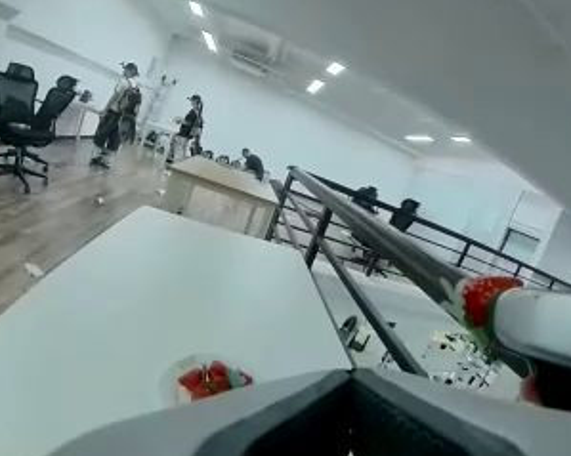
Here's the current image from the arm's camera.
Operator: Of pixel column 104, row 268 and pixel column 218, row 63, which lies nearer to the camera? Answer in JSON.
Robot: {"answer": "pixel column 104, row 268"}
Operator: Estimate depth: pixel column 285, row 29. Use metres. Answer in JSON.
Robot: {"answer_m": 2.41}
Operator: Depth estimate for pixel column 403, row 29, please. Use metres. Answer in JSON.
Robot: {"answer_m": 2.38}
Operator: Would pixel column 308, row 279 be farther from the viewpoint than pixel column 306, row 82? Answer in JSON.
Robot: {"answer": false}
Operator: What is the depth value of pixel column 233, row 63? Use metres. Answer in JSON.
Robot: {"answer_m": 5.83}
